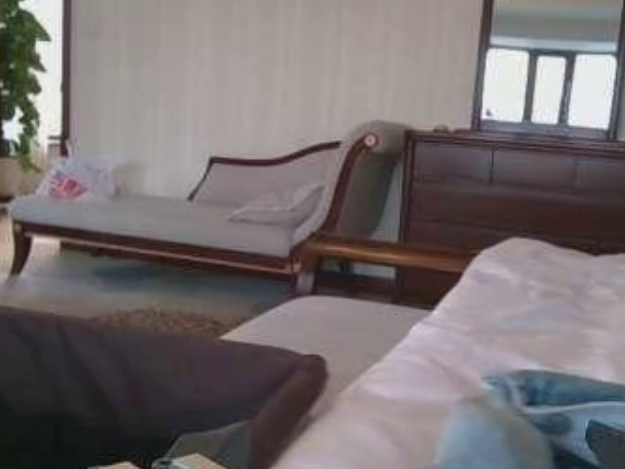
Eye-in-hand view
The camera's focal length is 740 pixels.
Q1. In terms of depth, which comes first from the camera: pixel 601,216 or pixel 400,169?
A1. Pixel 601,216.

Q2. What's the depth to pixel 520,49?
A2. It's roughly 11.6 feet from the lens.

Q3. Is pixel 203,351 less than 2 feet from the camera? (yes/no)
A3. No.

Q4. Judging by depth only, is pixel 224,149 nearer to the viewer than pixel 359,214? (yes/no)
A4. No.

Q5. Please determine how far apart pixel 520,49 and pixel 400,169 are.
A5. My estimate is 2.7 feet.

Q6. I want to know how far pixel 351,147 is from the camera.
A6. 10.4 feet or so.

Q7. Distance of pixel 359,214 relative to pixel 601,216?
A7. About 3.5 feet, straight-line.

